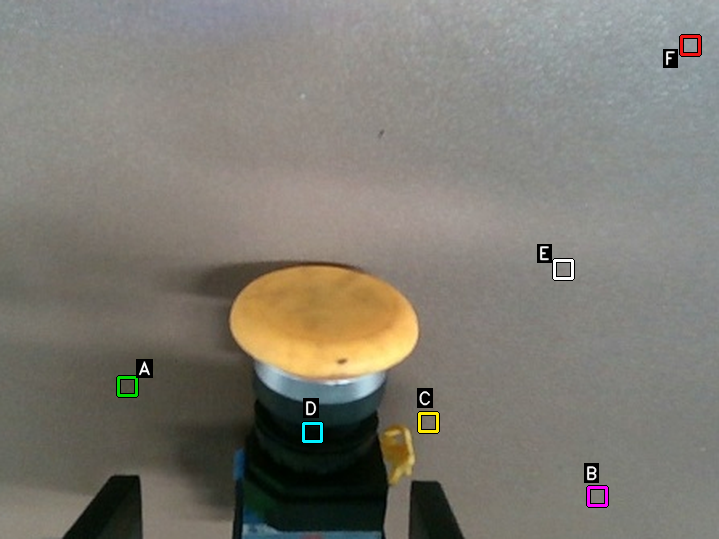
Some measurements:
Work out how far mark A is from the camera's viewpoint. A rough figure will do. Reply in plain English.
It's about 149 millimeters away.
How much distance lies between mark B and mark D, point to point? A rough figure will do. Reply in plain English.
Best guess: 100 millimeters.
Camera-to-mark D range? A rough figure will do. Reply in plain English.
The camera is 128 millimeters from mark D.
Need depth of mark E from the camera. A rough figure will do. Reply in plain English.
I'd say 150 millimeters.
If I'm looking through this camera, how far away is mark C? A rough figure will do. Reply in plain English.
Somewhere near 164 millimeters.
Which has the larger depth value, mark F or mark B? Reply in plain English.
Probably mark B.
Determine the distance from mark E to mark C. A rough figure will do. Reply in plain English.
My estimate is 52 millimeters.
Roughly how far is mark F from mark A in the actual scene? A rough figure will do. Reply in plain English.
Close to 146 millimeters.
